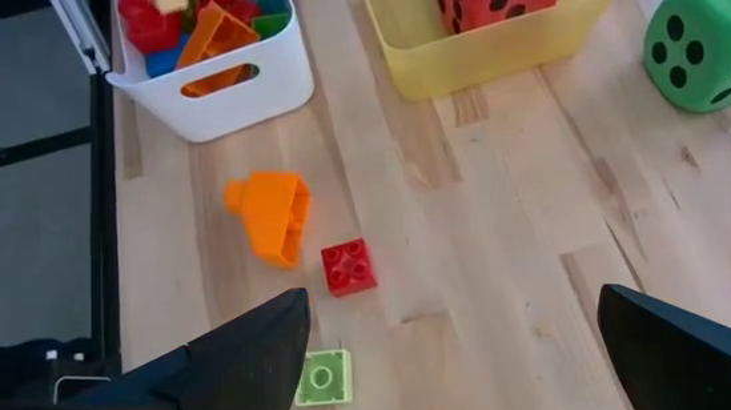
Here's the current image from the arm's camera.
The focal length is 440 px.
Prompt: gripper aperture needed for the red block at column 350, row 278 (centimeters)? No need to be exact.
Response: 3

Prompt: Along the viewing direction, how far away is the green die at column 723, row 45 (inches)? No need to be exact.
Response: 11

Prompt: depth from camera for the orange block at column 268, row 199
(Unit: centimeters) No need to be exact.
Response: 31

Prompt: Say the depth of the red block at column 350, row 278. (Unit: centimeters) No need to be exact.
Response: 30

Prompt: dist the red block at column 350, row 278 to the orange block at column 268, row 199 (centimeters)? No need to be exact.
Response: 8

